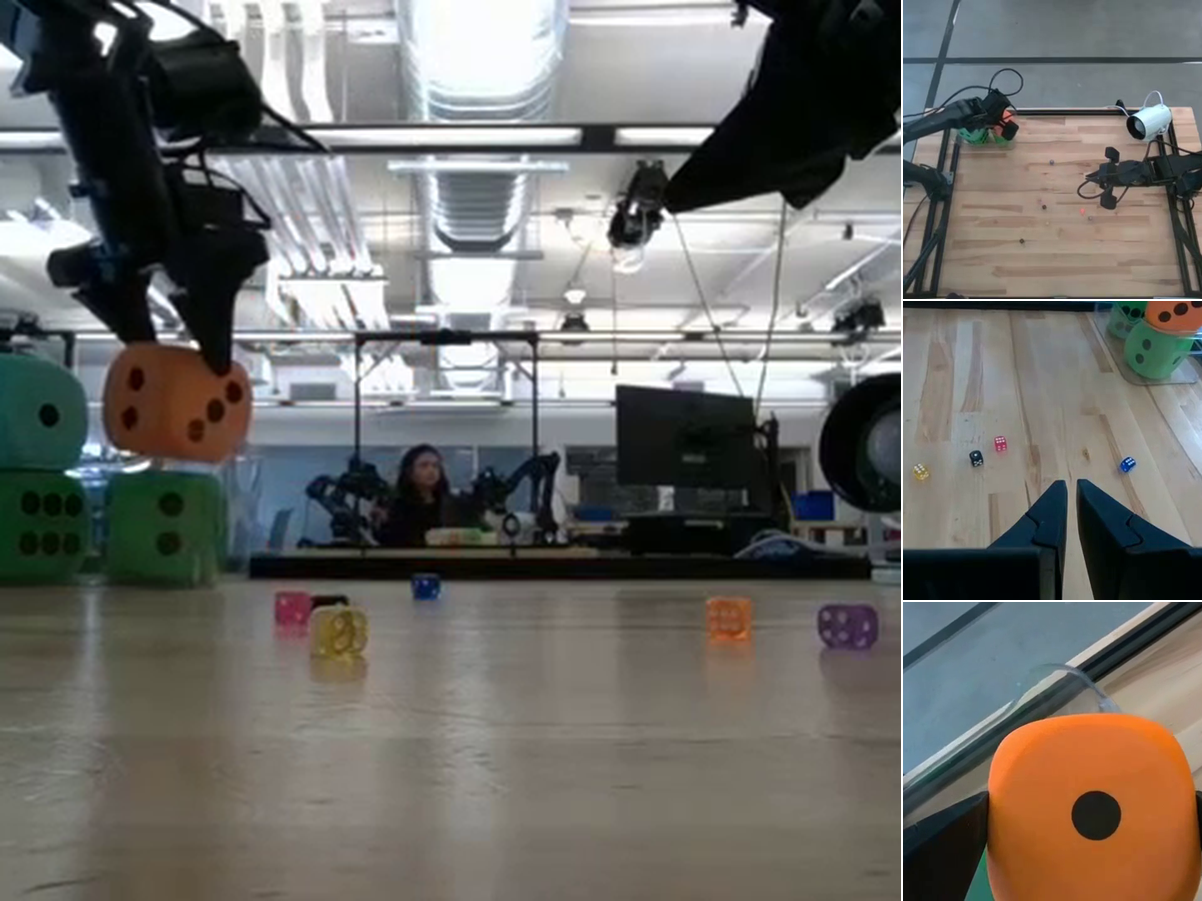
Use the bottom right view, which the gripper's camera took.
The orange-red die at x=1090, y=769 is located 1.9 cm from the end effector's fingertips.
